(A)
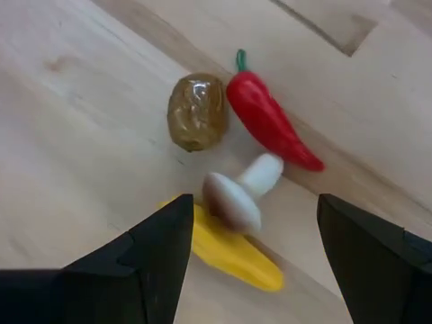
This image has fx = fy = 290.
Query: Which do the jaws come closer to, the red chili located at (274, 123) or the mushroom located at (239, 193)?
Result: The mushroom.
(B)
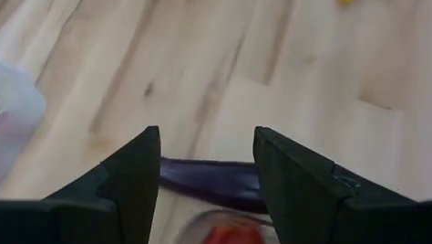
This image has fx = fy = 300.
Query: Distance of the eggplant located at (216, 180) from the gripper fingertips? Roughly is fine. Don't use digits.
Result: Seventeen centimetres.
